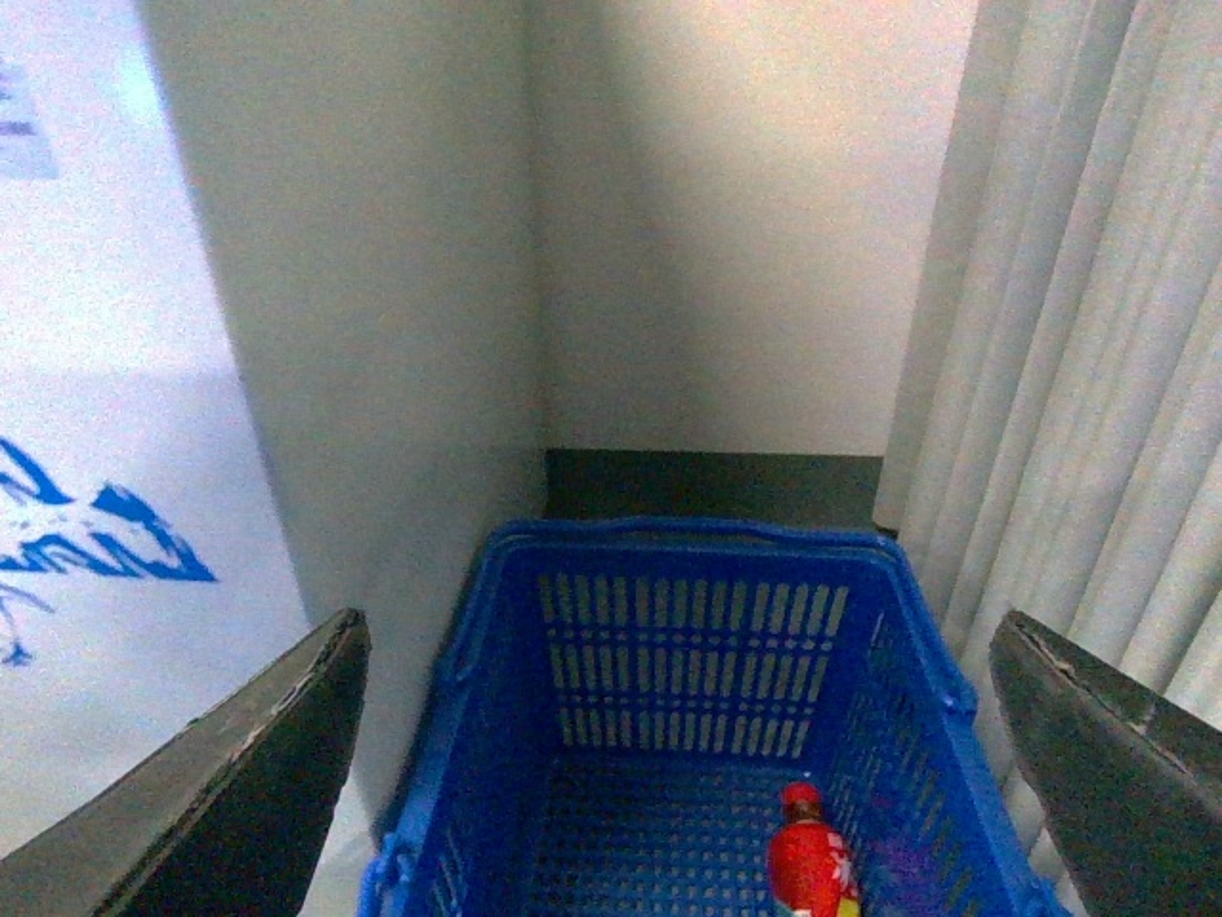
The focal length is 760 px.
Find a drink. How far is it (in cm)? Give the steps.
Pixel: (812, 864)
Edge pixels: (768, 849), (846, 849)
Apparent span = 846 - 768 = 78 px
Actual span ≈ 6.3 cm
Distance from the camera = focal length · actual span / apparent span = 760 · 6.3 / 78 = 61.4 cm
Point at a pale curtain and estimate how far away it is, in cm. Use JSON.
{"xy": [1070, 325], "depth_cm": 51.8}
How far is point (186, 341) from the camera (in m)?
0.232
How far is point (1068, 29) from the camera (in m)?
0.475
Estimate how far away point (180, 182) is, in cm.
20.6
